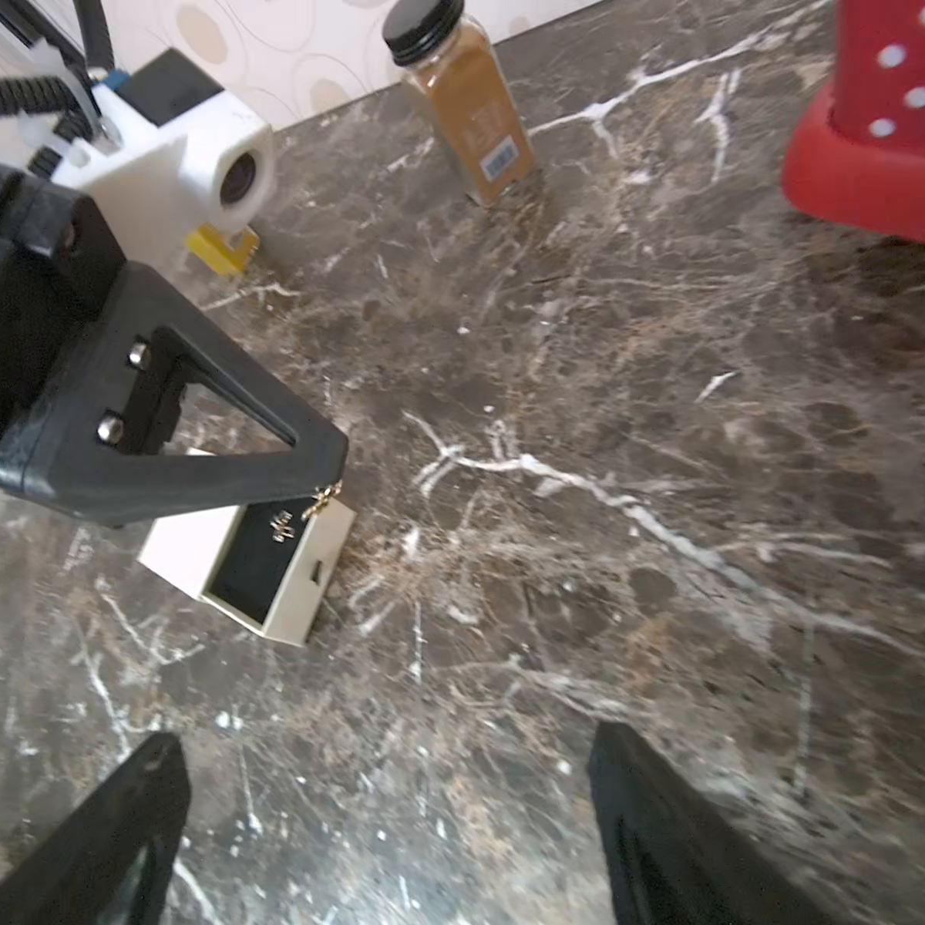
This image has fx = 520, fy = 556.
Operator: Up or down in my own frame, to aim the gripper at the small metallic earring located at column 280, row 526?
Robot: down
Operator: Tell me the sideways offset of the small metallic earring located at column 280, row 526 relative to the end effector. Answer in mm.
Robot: left 66 millimeters
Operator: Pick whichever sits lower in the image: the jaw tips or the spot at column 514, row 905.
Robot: the spot at column 514, row 905
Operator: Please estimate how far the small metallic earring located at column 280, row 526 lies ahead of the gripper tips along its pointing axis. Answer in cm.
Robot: approximately 19 centimeters
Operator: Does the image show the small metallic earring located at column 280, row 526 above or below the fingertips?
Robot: above
